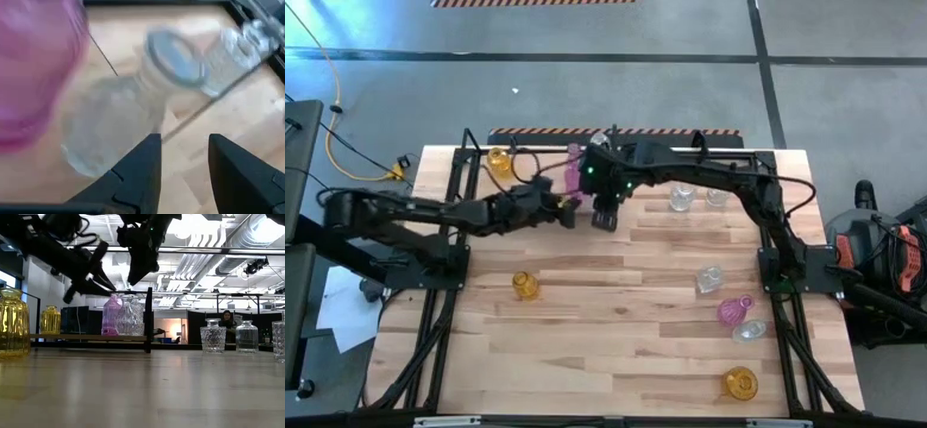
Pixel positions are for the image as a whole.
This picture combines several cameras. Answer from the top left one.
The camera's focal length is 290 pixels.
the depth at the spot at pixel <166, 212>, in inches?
Around 10.9 inches.
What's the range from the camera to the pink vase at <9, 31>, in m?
Roughly 0.138 meters from the viewpoint.
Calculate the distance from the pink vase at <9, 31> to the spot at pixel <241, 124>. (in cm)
Looks like 35.4 centimeters.
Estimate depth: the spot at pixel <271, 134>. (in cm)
Around 44.5 centimeters.
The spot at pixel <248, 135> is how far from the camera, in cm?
41.1 centimeters.
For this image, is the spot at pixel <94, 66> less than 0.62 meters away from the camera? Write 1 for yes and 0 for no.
1
